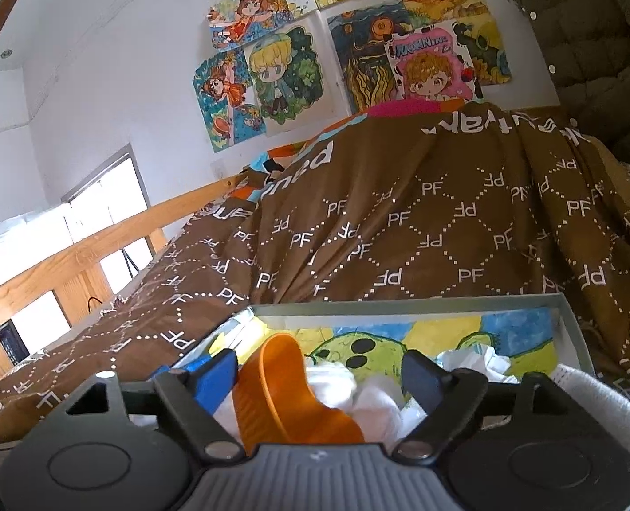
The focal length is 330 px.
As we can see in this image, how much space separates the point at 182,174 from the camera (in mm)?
1312

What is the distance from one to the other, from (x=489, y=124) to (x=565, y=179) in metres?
0.215

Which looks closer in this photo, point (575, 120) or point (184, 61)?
point (575, 120)

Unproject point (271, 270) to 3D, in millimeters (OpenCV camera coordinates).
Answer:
(-64, 21, 485)

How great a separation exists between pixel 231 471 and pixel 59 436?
0.118ft

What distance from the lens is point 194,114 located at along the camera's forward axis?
3.875 ft

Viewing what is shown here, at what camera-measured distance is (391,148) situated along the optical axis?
1.768 ft

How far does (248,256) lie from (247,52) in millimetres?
890

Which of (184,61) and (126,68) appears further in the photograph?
(126,68)

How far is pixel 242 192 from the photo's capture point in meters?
0.863

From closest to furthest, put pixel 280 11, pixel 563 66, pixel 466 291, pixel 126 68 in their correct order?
1. pixel 466 291
2. pixel 563 66
3. pixel 280 11
4. pixel 126 68

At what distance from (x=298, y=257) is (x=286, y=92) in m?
0.800

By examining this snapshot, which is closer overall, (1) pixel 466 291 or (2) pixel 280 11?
(1) pixel 466 291

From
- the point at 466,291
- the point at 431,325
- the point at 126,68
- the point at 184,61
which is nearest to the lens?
the point at 431,325

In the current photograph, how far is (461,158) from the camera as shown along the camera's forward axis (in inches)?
18.76

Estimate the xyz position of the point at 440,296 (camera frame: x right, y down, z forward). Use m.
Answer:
(0.142, 0.045, 0.352)

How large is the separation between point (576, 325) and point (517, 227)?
201 mm

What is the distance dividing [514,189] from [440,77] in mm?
652

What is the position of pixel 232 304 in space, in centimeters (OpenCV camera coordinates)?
(-11.2, 6.6, 43.7)

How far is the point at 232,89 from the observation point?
1088 millimetres

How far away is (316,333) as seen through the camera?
35.6 centimetres

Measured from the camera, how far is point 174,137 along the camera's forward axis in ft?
4.122

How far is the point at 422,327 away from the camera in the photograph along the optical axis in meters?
0.298
